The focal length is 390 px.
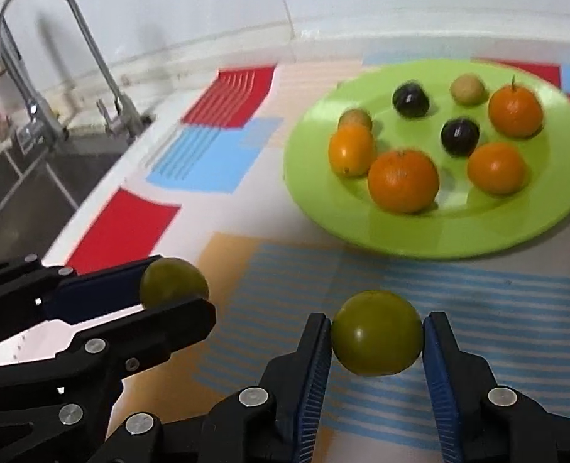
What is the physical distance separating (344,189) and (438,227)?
0.228 feet

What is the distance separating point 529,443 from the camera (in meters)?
0.05

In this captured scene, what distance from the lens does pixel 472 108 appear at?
26.8 centimetres

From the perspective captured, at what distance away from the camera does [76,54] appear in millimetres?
564

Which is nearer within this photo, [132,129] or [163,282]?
[163,282]

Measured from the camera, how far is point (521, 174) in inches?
7.38

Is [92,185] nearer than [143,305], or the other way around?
[143,305]

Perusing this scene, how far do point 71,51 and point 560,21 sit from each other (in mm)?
720

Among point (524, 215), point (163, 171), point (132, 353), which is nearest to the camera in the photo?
point (132, 353)

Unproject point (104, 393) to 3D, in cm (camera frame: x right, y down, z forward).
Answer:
(-5.3, 4.4, 9.3)

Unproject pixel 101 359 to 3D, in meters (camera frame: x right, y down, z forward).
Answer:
(-0.055, 0.036, 0.100)

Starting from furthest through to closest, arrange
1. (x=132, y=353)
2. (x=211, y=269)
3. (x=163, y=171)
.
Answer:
(x=163, y=171) > (x=211, y=269) > (x=132, y=353)

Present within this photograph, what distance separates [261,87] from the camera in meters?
0.40

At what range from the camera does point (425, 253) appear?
0.604 feet

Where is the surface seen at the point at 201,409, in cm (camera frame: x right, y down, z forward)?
(-4.9, 9.4, 18.9)

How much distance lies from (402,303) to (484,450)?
0.05 m

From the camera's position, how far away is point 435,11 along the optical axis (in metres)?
0.30

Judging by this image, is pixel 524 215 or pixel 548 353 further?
pixel 524 215

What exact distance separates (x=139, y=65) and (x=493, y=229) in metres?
0.53

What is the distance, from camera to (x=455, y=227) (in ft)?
0.64

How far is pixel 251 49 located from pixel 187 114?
103mm

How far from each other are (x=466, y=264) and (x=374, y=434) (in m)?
0.10

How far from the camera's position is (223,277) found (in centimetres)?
24.5
